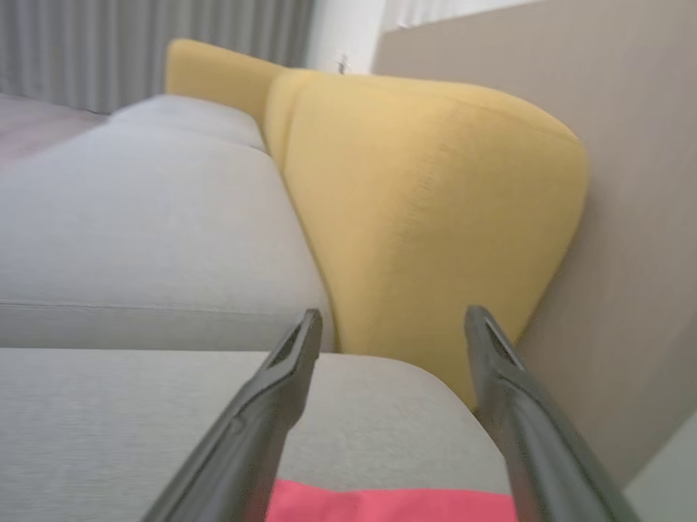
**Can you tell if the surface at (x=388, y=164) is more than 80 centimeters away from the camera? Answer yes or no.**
No

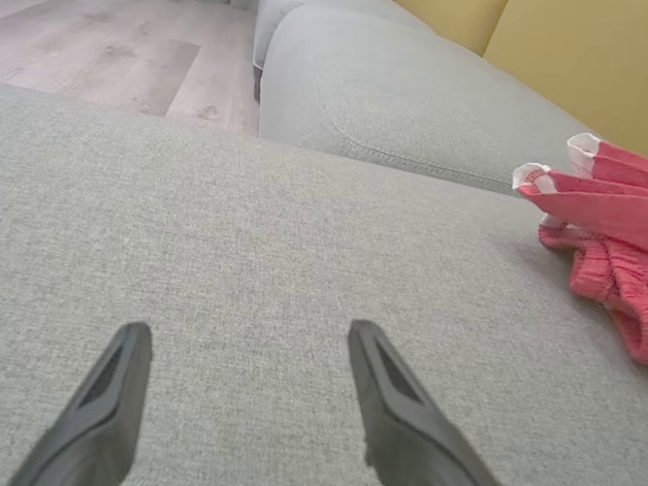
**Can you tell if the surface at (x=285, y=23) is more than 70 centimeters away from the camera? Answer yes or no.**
Yes

